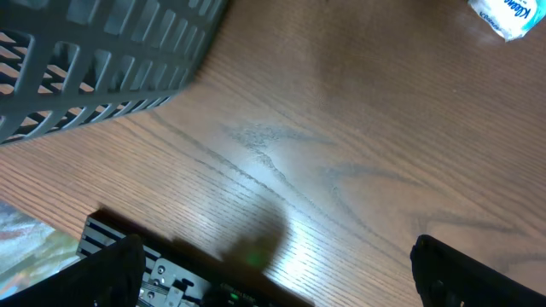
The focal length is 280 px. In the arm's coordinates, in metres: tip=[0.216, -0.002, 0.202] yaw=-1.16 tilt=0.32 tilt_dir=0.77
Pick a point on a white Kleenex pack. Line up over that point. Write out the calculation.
White Kleenex pack: pixel (513, 16)
Where the gripper would land: (296, 155)
Error right in the image ≈ 0.182 m
Error up in the image ≈ 0.128 m
Image right, in the arm's axes = (cos(yaw), sin(yaw)) = (cos(-1.16), sin(-1.16)) = (0.399, -0.917)
Image up, in the arm's axes = (-sin(yaw), cos(yaw)) = (0.917, 0.399)
Move = error right × image right + error up × image up = 0.182 × (0.399, -0.917) + 0.128 × (0.917, 0.399) = (0.190, -0.116) m
Goal = tip + move = (0.216, -0.002) + (0.190, -0.116) = (0.406, -0.118) m
Length of the move = √(0.190² + (-0.116)²) = 0.223 m
Lined up before moving (within 0.02 m)? 0.223 ≥ 0.02, so no
